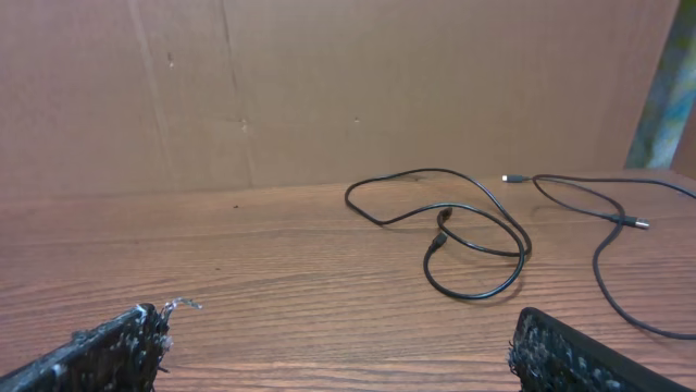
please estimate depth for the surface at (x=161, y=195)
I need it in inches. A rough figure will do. It's 25 inches away.
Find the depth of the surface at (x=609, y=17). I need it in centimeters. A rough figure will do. 53 centimeters from the camera.
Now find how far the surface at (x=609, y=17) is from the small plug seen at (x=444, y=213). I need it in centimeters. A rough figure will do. The distance is about 39 centimeters.
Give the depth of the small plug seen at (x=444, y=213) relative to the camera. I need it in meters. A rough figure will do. About 0.50 meters from the camera.
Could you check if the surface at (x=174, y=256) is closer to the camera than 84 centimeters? Yes
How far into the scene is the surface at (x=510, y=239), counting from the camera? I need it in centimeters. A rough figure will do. Approximately 45 centimeters.
